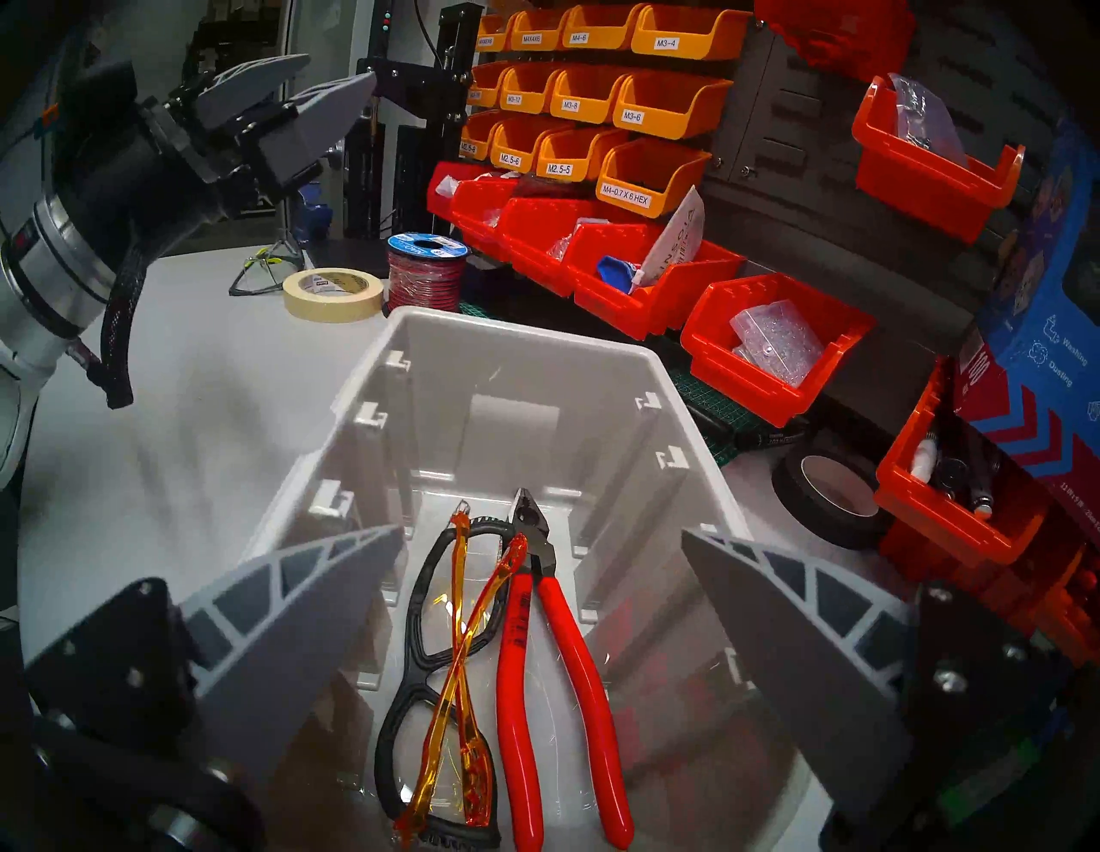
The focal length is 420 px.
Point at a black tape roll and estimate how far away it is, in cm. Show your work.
Location: (826, 495)
Endpoints: (781, 460), (882, 535)
Size in pixels = sqrt((882 - 781)^2 + (535 - 460)^2) = 126 px
True size: about 10.5 cm
Depth = focal length * true size / size in pixels = 420 * 10.5 / 126 = 35.0 cm
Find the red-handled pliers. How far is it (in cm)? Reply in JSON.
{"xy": [509, 717], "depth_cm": 15.5}
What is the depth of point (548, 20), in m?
0.450
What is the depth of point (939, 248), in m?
0.291
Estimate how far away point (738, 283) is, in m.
0.315
